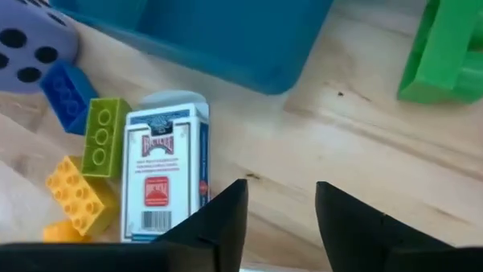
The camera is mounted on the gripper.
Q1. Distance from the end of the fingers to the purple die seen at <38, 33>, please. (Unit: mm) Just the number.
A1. 258

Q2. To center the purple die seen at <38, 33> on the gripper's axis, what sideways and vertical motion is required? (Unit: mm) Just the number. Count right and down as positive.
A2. -200, -68

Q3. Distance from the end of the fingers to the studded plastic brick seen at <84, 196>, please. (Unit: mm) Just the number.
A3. 183

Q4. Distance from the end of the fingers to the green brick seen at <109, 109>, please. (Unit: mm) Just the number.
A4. 176

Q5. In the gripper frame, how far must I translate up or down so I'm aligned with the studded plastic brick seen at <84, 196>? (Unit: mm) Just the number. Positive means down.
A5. 57

